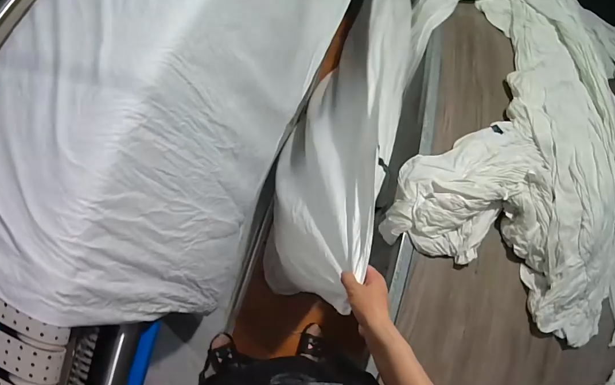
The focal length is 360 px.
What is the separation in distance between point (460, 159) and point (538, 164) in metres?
0.250

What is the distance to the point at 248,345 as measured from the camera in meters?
1.236

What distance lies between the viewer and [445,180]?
882 millimetres

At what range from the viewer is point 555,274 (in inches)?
32.99

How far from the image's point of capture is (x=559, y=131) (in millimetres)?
923

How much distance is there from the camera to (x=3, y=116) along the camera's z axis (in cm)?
38.6

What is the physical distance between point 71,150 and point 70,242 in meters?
0.131

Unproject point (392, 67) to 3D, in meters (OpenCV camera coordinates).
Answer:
(0.272, -0.399, 1.050)

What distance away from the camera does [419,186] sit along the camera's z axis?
90.9cm

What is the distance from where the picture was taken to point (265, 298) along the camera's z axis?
1.329 metres

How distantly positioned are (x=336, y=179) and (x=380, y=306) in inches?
16.86

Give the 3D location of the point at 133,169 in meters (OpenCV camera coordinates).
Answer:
(-0.255, -0.042, 0.480)

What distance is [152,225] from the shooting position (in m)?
0.542

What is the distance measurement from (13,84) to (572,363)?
1.638m

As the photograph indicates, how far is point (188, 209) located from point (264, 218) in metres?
0.737

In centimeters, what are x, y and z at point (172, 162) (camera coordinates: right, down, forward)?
(-22.9, -5.8, 57.8)

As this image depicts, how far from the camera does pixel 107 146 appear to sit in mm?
434
